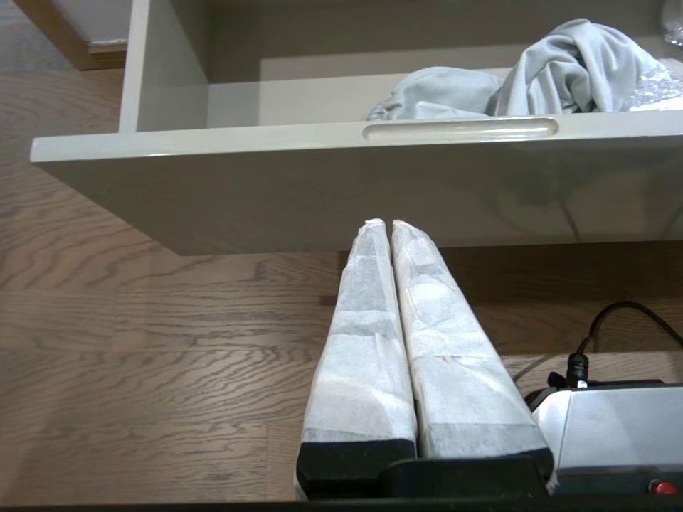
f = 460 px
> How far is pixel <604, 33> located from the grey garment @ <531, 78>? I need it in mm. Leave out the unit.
91
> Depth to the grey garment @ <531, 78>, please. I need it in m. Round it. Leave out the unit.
0.44
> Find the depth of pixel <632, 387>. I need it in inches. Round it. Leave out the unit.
23
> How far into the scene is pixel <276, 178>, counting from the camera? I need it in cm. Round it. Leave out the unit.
33
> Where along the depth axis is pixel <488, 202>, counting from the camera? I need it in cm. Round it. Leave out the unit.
37
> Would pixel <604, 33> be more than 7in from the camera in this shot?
yes
